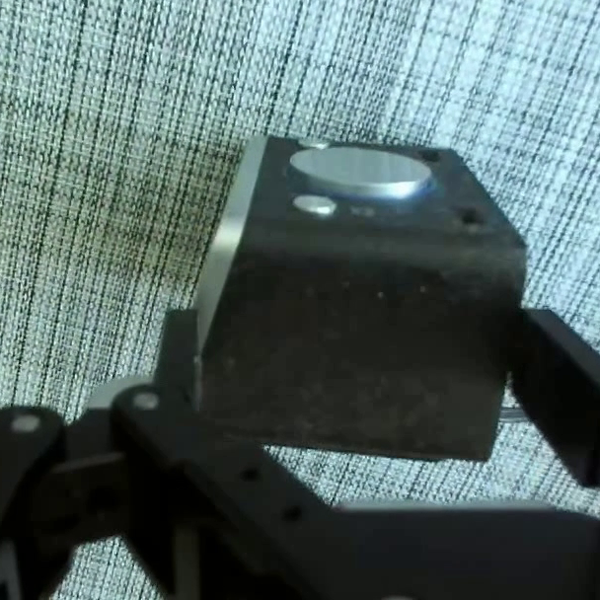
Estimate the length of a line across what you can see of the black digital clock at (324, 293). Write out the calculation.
True size ≈ 6.8 cm
Endpoints: (200, 280), (515, 313)
Size in pixels = √((515 − 200)² + (313 − 280)²) = 317 px
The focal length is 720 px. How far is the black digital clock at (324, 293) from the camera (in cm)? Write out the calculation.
Distance from the camera = focal length × true size / size in pixels = 720 × 6.8 / 317 = 15.4 cm
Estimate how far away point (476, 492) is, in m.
0.310
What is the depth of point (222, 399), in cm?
15.9
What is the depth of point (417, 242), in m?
0.156
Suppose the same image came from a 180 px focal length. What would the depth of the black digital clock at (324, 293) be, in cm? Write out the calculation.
Distance from the camera = focal length × true size / size in pixels = 180 × 6.8 / 317 = 3.9 cm
